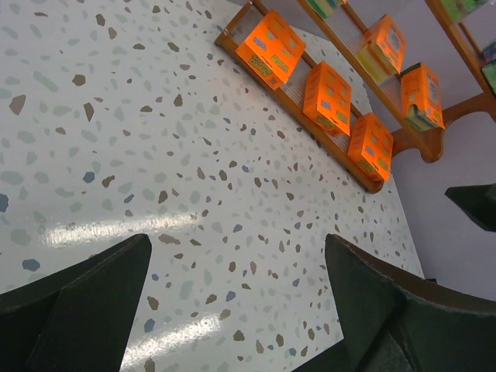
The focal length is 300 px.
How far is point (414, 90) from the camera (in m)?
0.606
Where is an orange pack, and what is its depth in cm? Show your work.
Location: (273, 49)
Edges: (253, 29), (293, 69)
Apparent size = sqrt((293 - 253)^2 + (69 - 29)^2) = 57 px
Real size ≈ 10.3 cm
Depth = focal length * real size / apparent size = 300 * 10.3 / 57 = 54.2 cm
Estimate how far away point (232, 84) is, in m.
0.565
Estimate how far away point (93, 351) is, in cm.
9.2
